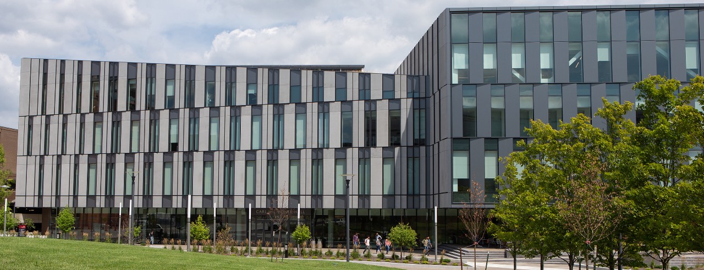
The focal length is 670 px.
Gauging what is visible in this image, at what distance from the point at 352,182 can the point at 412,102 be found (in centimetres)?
801

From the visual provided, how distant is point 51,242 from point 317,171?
31.1 metres

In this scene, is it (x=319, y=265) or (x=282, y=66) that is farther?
(x=282, y=66)

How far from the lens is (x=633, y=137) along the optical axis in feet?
79.4

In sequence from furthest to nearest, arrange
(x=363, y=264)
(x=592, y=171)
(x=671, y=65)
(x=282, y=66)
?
(x=282, y=66), (x=671, y=65), (x=363, y=264), (x=592, y=171)

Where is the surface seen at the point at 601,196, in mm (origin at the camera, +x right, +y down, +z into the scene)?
(8812, 2157, 23500)

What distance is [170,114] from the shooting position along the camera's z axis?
58469 mm

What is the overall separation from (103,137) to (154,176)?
6.54 meters

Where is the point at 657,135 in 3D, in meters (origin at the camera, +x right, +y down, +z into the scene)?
(10.51, 0.00, 22.88)

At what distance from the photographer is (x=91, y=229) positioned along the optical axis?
6144cm

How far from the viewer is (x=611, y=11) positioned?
152 ft

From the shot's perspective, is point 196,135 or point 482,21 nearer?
point 482,21

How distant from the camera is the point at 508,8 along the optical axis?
46.6 meters

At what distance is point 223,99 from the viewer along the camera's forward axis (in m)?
57.2

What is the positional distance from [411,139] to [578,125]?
2544 cm

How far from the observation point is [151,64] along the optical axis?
5881cm

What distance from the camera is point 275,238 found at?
182ft

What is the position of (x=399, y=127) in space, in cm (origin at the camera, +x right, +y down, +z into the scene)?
(379, -61, 5294)

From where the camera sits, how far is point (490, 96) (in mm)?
46312

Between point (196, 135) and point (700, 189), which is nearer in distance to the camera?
point (700, 189)

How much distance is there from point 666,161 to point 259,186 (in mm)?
36867

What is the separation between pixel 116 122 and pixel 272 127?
1538 cm

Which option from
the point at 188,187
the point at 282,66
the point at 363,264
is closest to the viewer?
the point at 363,264
